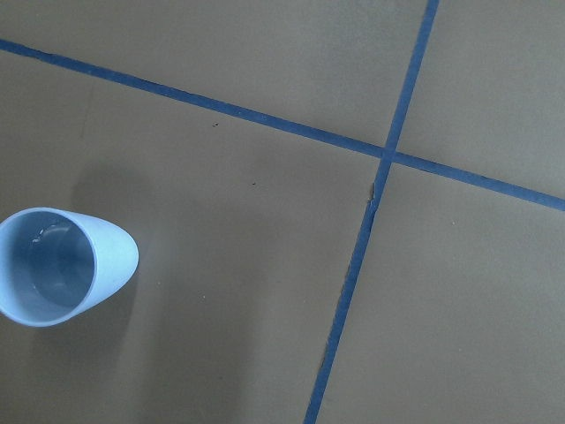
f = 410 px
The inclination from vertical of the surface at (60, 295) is 3°.
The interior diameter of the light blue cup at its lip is 0.073 meters.
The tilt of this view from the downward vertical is 3°.
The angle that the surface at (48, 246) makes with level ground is 85°.
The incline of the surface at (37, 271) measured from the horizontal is 85°.
